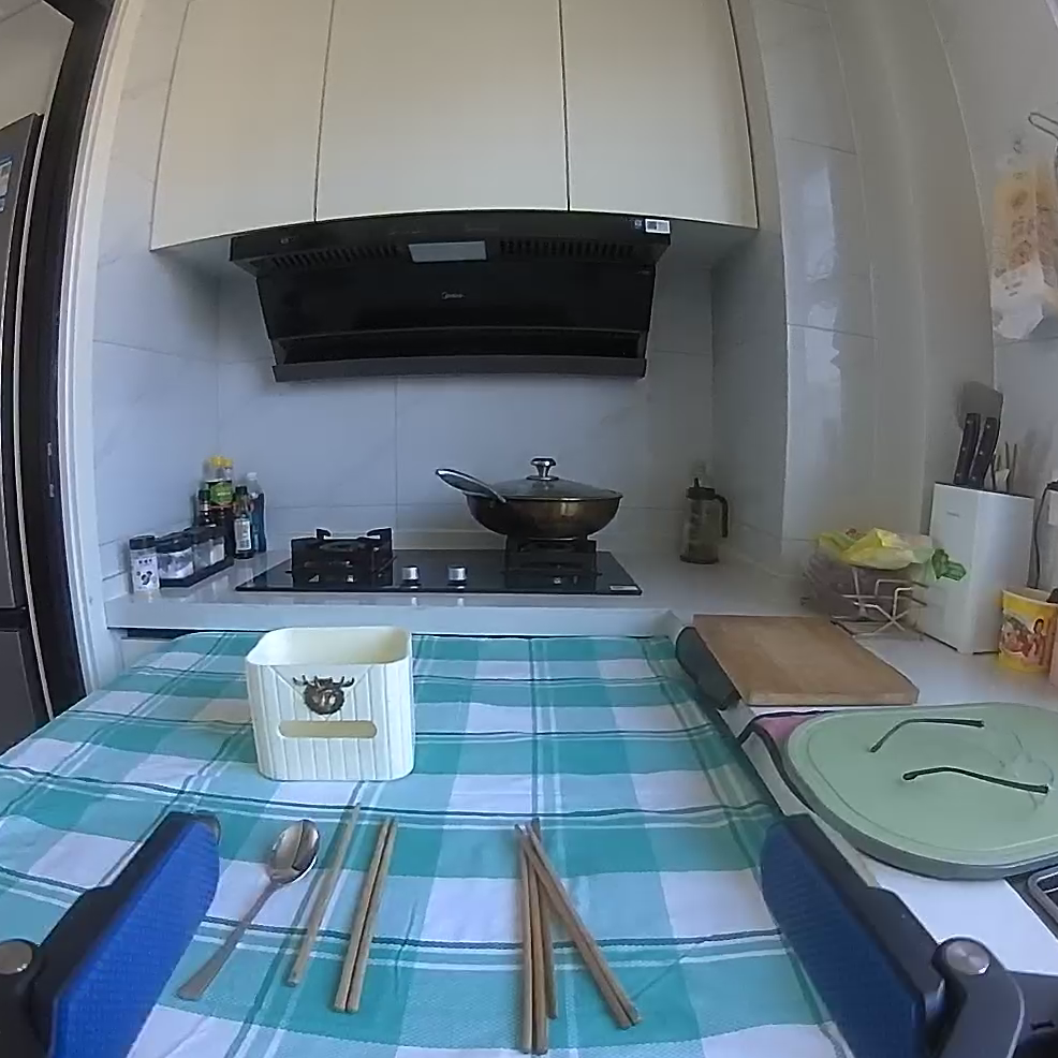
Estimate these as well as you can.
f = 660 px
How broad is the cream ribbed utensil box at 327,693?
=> I'd put it at 15.7 cm.
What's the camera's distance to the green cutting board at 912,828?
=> Maybe 38.0 cm.
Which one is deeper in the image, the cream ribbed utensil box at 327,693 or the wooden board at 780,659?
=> The wooden board lies farther out.
